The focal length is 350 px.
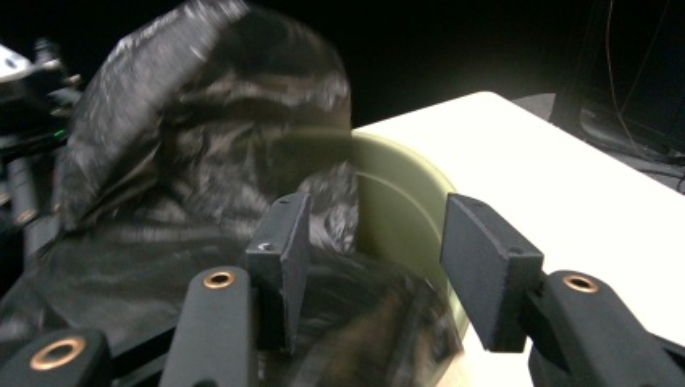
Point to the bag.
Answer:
(202,162)

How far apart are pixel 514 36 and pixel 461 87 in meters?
0.27

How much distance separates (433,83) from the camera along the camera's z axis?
1352 millimetres

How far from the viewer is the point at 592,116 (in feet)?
4.90

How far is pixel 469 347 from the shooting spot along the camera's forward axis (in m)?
0.31

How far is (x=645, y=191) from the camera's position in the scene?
423mm

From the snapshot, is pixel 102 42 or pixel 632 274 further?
pixel 102 42

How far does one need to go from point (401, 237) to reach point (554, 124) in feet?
5.31

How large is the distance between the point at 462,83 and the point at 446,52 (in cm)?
15.9

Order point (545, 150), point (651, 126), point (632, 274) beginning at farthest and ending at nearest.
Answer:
point (651, 126) > point (545, 150) > point (632, 274)

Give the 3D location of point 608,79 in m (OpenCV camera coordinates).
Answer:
(1.052, -0.450, 1.377)

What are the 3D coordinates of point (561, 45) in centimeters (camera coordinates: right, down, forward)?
(88.8, -59.8, 141.1)

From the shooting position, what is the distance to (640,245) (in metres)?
0.37

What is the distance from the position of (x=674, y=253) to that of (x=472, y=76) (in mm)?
1174

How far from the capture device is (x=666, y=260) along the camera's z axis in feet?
1.14

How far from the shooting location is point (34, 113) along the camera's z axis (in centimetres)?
23.0

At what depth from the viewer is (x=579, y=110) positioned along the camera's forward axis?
1.48m
